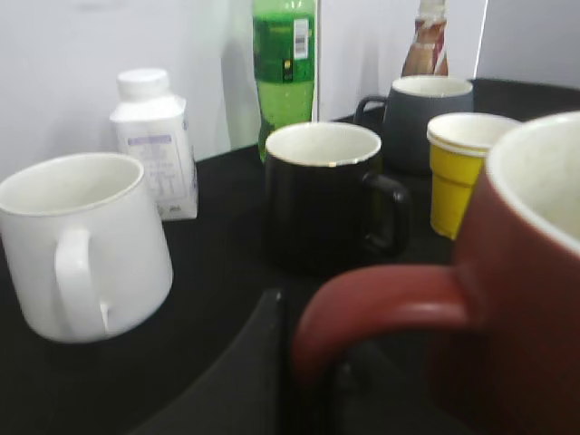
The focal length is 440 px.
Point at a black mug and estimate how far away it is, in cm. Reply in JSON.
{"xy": [324, 180], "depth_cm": 27.9}
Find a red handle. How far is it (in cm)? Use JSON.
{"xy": [337, 328], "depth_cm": 7.2}
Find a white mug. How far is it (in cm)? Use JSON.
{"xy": [83, 237], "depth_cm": 22.3}
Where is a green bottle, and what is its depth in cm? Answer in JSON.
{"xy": [285, 36], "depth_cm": 41.5}
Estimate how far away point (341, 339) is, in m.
0.07
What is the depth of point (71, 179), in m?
0.29
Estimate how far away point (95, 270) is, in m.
0.24
